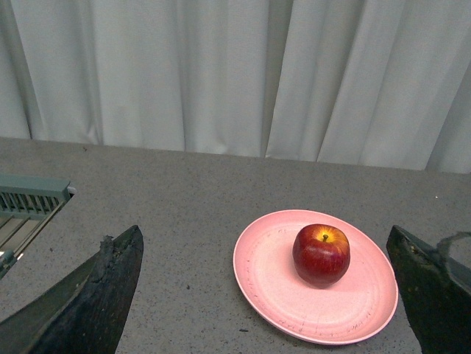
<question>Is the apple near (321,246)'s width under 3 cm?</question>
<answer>No.</answer>
